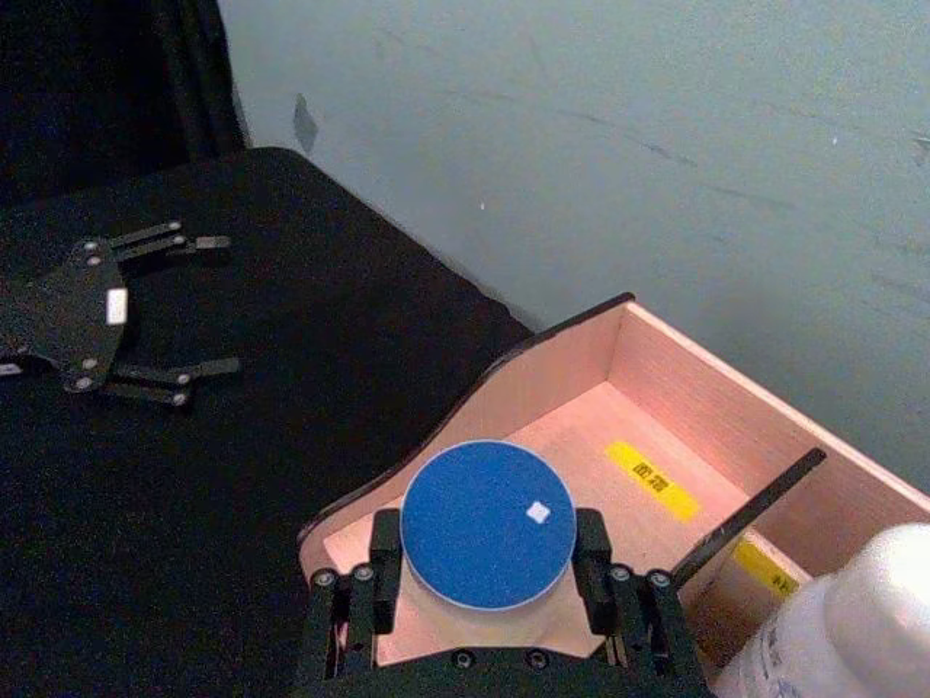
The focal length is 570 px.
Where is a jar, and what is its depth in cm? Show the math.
Position in the image: (487, 525)
Opposite edges: (403, 543), (574, 543)
Size in pixels = 574 - 403 = 171 px
Actual size ~ 4.5 cm
Depth = focal length * actual size / size in pixels = 570 * 4.5 / 171 = 15.0 cm
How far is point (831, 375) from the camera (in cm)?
29.7
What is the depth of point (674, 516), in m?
0.255
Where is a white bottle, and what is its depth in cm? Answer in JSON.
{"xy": [843, 627], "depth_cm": 13.2}
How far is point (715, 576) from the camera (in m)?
0.221
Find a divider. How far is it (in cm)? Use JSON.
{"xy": [749, 509], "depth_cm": 20.3}
